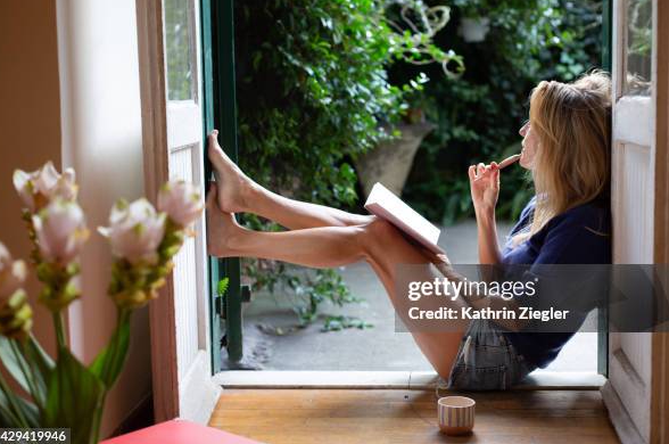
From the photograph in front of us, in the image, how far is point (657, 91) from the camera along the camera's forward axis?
207cm

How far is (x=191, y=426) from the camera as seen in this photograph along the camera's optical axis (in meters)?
2.01

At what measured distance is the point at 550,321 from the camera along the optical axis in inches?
103

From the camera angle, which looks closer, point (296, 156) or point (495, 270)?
point (495, 270)

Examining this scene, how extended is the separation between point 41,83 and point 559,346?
5.17ft

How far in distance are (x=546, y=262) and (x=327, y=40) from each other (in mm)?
1814

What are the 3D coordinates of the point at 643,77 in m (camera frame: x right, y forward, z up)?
(0.77, 2.31, 0.36)

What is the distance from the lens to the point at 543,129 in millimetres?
2669

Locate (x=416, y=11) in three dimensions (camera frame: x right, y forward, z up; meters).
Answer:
(0.50, 5.69, 1.28)

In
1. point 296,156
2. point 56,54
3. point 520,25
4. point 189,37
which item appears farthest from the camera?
point 520,25

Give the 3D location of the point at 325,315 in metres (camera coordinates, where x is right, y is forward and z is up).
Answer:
(-0.04, 4.89, -0.49)

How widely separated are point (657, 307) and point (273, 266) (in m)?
2.50

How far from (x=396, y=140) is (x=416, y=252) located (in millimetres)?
3619

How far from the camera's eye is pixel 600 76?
2.75 metres

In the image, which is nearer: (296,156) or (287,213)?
(287,213)

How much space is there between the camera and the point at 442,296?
106 inches

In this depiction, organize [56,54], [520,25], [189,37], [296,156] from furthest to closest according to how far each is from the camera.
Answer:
[520,25] → [296,156] → [189,37] → [56,54]

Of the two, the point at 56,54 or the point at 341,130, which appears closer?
the point at 56,54

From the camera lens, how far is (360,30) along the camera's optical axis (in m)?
4.06

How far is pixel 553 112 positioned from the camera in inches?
105

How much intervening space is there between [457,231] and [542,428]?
13.0ft

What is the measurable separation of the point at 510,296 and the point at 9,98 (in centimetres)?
147

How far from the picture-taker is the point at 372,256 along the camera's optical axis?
275 cm
